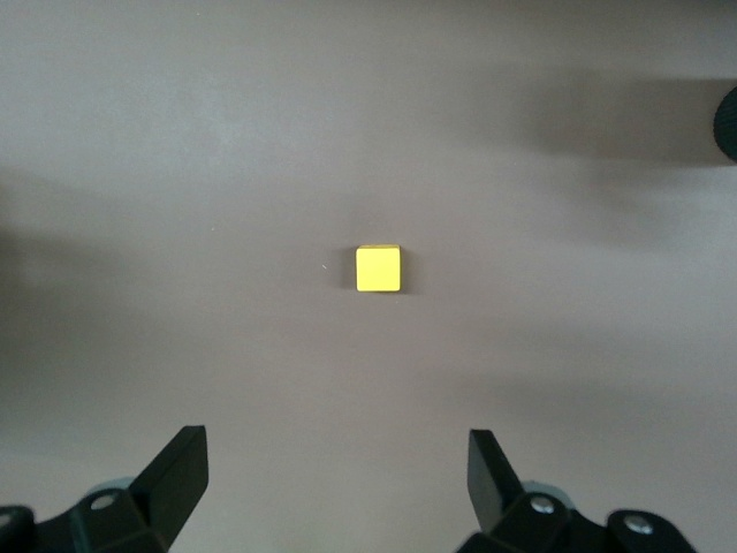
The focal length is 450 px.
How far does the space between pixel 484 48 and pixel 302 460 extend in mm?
571

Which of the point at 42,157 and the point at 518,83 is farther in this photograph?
the point at 42,157

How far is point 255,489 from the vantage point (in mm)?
620

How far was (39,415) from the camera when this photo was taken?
62.0cm

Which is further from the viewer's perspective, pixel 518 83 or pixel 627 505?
pixel 627 505

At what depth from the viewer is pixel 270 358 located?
58.9 cm

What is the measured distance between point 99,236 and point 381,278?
1.228 feet

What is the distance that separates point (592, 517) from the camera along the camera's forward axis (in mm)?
595

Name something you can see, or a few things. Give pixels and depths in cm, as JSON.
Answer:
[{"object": "yellow block", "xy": [378, 267], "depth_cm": 51.2}]

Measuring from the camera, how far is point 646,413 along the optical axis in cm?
57.1

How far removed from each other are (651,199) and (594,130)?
0.355ft

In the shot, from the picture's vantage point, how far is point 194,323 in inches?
23.09

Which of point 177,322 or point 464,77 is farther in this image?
point 177,322

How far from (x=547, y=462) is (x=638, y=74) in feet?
1.616

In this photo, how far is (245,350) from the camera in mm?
589

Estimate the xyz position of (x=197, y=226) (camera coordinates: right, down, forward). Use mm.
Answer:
(-221, -66, 566)

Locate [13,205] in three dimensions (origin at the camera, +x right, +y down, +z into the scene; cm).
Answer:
(-46.7, -9.5, 57.5)

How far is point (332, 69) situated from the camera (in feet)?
1.729
